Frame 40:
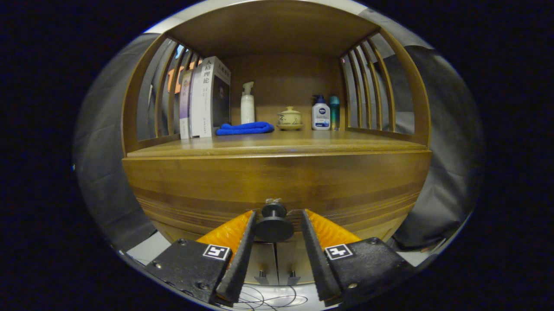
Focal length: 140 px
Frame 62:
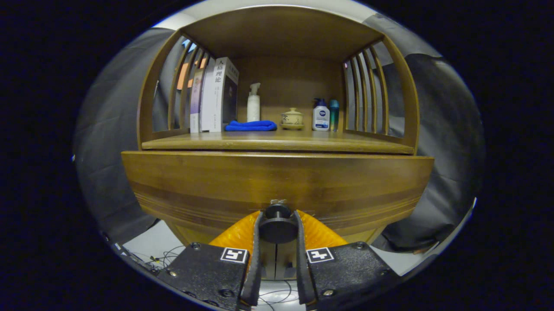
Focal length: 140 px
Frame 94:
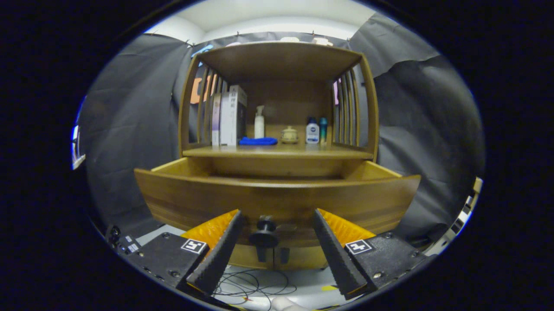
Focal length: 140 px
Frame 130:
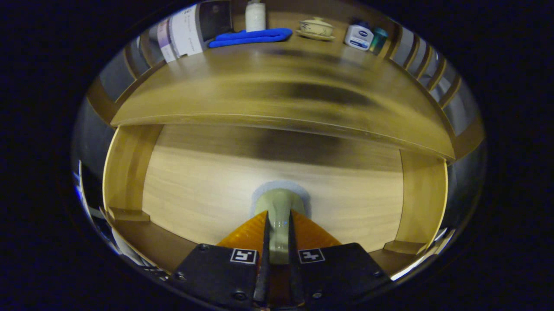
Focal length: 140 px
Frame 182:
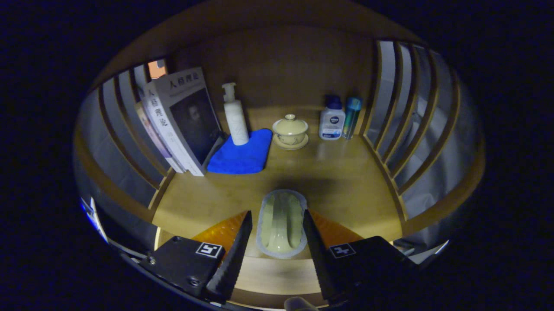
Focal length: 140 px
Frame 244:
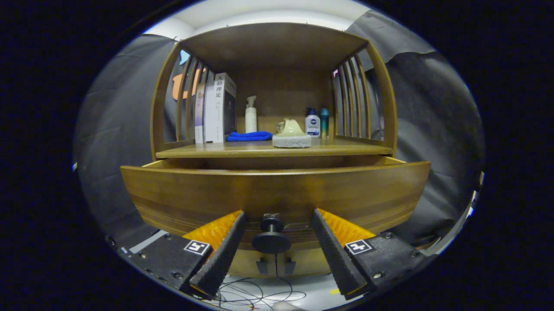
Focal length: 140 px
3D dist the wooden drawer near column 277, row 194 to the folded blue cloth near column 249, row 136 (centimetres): 32.6
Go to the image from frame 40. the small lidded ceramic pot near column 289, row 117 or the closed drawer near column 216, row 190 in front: closed drawer
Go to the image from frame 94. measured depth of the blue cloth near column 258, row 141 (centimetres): 53.1
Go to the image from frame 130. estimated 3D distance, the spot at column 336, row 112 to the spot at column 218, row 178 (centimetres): 18.7
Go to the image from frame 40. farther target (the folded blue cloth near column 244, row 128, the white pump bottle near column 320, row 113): white pump bottle
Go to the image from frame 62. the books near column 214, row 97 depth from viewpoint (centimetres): 32.1
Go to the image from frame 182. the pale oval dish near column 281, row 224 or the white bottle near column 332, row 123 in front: pale oval dish
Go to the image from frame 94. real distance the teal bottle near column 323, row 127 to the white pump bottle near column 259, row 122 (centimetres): 30.3
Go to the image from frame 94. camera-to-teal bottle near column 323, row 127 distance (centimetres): 63.2
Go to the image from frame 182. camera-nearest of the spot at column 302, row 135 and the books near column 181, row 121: books near column 181, row 121
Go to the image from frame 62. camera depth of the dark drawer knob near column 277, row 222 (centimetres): 10.2
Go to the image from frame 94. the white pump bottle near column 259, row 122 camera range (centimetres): 61.6
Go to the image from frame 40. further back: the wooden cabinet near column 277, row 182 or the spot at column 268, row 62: spot at column 268, row 62
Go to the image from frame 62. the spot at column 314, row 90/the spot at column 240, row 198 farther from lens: spot at column 314, row 90
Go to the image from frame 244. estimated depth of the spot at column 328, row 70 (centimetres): 48.3
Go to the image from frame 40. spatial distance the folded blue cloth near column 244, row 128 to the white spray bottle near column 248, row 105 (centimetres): 13.7
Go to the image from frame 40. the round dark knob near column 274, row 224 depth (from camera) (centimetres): 11.3
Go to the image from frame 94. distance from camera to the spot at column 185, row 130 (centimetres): 32.1
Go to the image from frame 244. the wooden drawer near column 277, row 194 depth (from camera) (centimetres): 14.0
